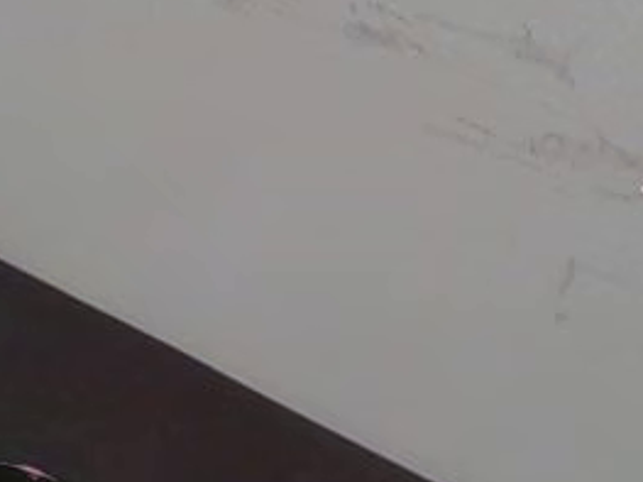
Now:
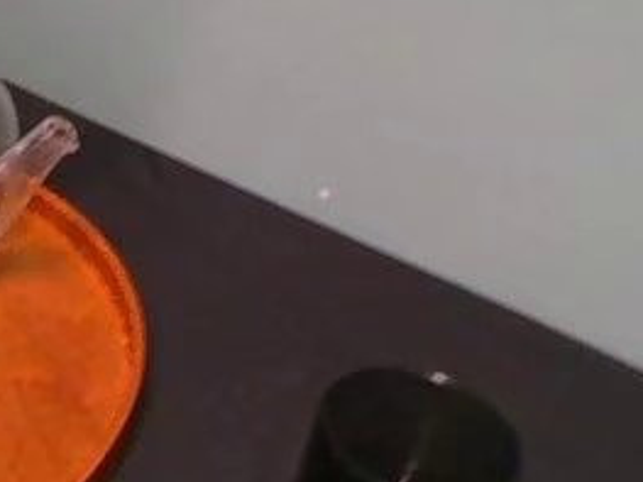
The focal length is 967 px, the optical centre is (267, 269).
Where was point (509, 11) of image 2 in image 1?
[184, 19]
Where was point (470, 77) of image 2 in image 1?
[141, 89]
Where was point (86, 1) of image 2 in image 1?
out of view
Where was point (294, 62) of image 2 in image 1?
out of view
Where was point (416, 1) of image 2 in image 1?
out of view
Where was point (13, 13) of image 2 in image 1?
out of view
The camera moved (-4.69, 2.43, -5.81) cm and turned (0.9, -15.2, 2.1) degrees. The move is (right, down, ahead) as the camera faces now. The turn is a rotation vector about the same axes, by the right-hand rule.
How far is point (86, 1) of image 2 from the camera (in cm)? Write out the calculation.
Match in image 1: out of view, so can't triangulate
Depth by eye ~ 59.2 cm
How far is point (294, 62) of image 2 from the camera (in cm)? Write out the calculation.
Match in image 1: out of view, so can't triangulate
Depth by eye ~ 53.1 cm
